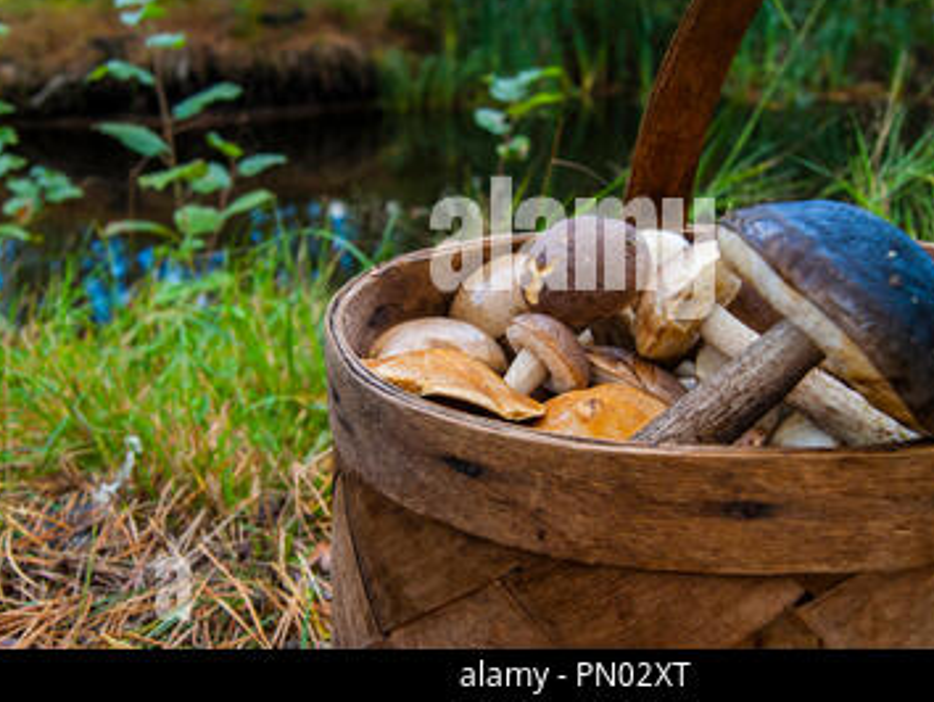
Estimate the thick white mushroom stem @ (813,391)'s real width, not how big it looks in the image. Report lengths in inches.
Roughly 0.8 inches.
What's the physical length of the tan mushroom cap @ (455,381) in inches?
Roughly 3.1 inches.
How far does the thick white mushroom stem @ (813,391) extend at its longest in inches?
Roughly 4.0 inches.
What distance separates the orange mushroom cap @ (600,413) from the camera in inches?
Roughly 22.5 inches.
